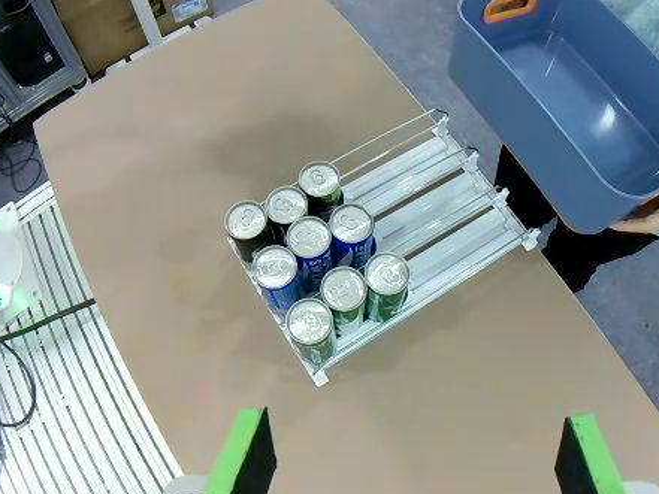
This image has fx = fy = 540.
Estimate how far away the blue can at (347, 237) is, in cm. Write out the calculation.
Actual size ≈ 4.6 cm
Edge pixels: (332, 237), (372, 237)
Size in pixels = 372 − 332 = 40 px
Distance = focal length × actual size ÷ size in pixels = 540 × 4.6 ÷ 40 = 62.1 cm
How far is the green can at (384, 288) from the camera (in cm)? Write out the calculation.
Actual size ≈ 4.3 cm
Edge pixels: (368, 288), (407, 288)
Size in pixels = 407 − 368 = 39 px
Distance = focal length × actual size ÷ size in pixels = 540 × 4.3 ÷ 39 = 59.5 cm
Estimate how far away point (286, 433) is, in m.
0.668
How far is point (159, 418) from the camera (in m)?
0.656
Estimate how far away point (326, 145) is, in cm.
81.6
